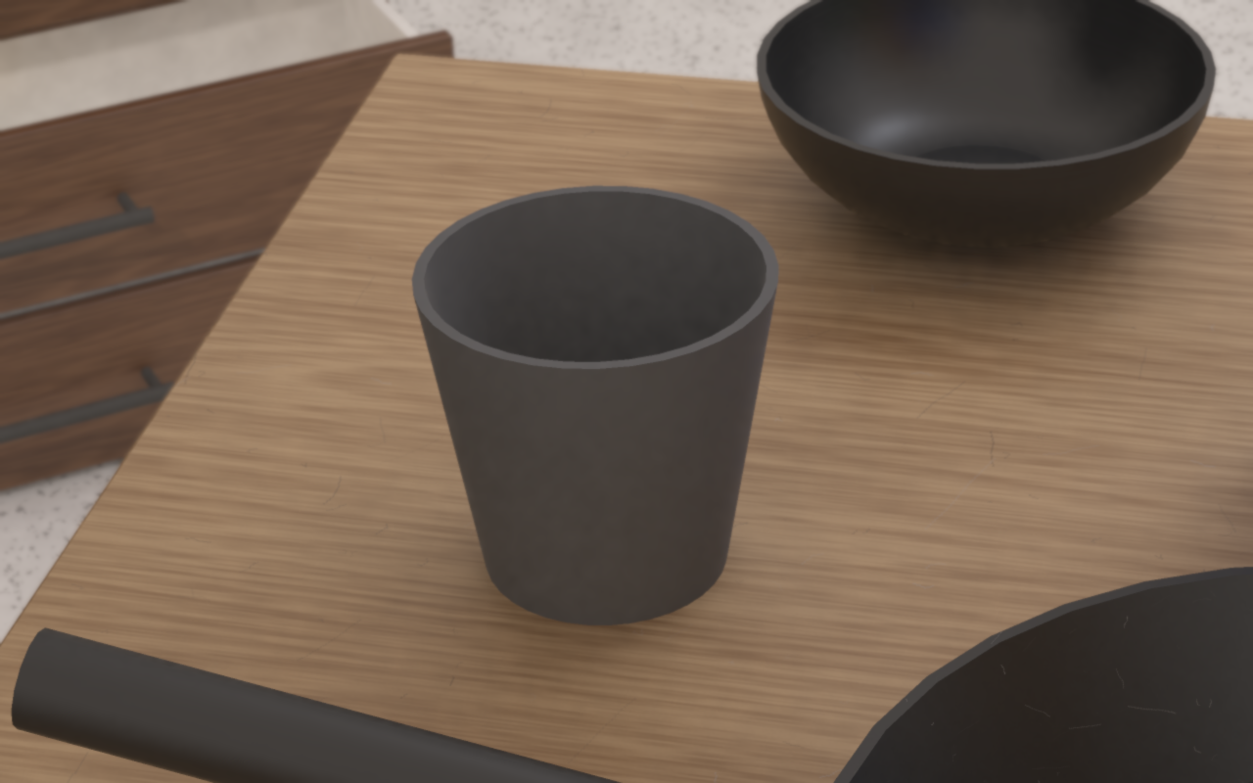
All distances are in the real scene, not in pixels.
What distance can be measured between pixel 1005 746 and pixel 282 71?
4.390ft

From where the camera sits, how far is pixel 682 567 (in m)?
0.742

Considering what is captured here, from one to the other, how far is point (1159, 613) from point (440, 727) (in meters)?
0.172

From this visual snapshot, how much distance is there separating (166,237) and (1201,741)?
4.434 ft

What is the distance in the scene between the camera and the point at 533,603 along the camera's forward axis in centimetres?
74.8

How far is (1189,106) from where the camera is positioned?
90.7 cm

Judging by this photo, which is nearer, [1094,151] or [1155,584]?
[1155,584]

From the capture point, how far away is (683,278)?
765mm

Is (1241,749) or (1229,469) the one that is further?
(1229,469)

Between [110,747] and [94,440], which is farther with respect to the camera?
[94,440]

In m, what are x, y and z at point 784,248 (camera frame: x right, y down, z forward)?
(0.048, -0.043, 0.905)

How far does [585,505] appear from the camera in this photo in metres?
0.719

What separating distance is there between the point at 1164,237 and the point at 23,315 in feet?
3.839

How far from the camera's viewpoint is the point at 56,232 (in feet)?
6.147

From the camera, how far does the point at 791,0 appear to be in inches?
103.00

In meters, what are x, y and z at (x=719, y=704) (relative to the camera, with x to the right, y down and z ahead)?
(0.022, 0.075, 0.718)

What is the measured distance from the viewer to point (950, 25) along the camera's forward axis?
38.00 inches
